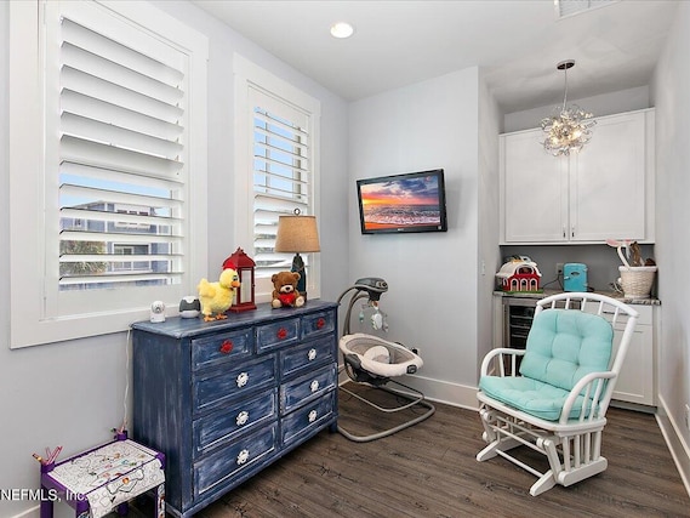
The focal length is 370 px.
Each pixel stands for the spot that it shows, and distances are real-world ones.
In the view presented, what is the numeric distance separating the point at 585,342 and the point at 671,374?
873 mm

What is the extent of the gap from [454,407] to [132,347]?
252cm

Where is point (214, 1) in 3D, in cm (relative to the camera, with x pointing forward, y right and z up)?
(231, -82, 161)

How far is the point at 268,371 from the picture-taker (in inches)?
85.0

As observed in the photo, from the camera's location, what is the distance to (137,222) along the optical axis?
6.64 feet

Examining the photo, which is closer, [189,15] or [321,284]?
[189,15]

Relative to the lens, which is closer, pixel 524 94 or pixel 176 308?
pixel 176 308

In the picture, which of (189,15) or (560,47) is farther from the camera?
(560,47)

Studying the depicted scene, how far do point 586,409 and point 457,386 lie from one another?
1.24 metres

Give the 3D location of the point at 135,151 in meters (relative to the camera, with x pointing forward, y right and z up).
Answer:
(2.02, -1.15, 0.59)

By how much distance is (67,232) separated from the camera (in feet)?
5.77

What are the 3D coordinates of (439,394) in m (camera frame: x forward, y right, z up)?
(3.30, 0.84, -1.20)

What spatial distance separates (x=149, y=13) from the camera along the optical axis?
2.09 meters

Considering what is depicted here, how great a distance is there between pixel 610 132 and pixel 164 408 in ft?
13.6

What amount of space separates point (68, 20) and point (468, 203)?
286 cm

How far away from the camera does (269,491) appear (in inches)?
79.9

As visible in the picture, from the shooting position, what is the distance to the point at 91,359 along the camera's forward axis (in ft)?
6.03

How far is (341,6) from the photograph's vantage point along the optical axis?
2.35m

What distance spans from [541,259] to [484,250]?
116 centimetres

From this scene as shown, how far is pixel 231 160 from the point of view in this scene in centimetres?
257

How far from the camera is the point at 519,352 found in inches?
101

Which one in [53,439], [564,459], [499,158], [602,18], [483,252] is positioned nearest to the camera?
[53,439]

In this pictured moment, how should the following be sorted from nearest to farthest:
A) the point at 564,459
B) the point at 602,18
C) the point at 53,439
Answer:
1. the point at 53,439
2. the point at 564,459
3. the point at 602,18
